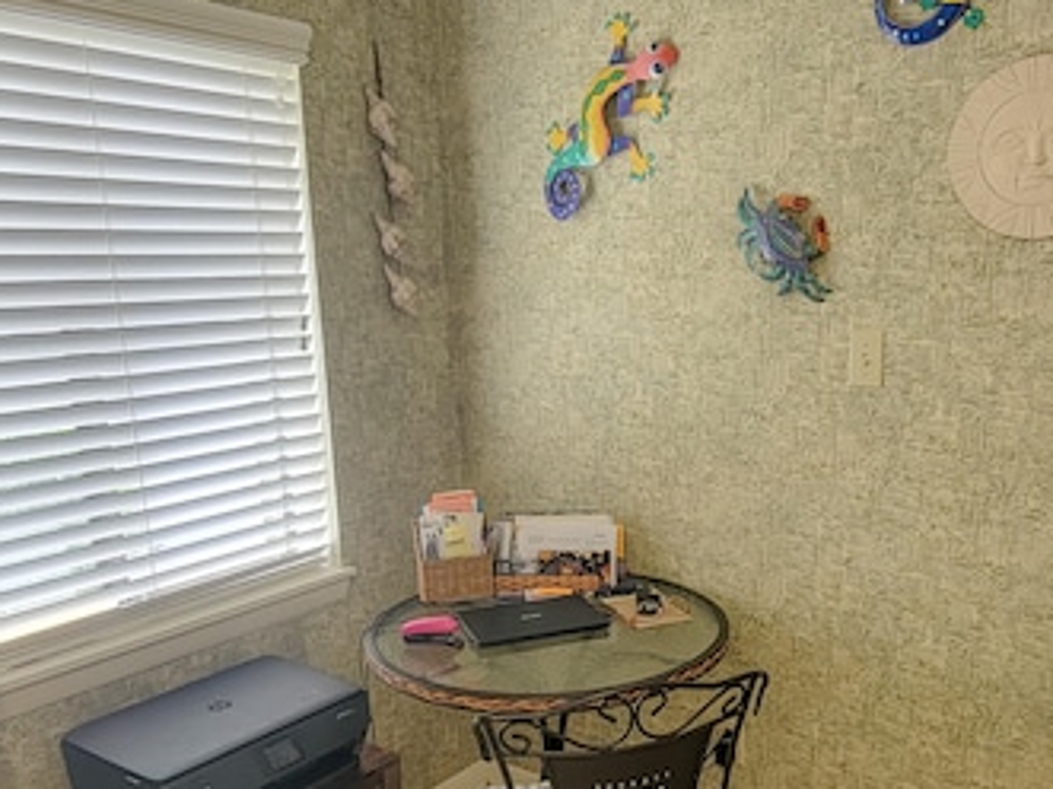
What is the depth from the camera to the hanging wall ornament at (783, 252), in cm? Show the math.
Opposite edges: (783, 193), (784, 295)
Real span across the view ≈ 22.3 cm
Span in the image = √((784 − 783)² + (295 − 193)²) = 102 px
Focal length ≈ 920 px
Distance = focal length × real span / span in the image = 920 × 22.3 / 102 = 201.1 cm
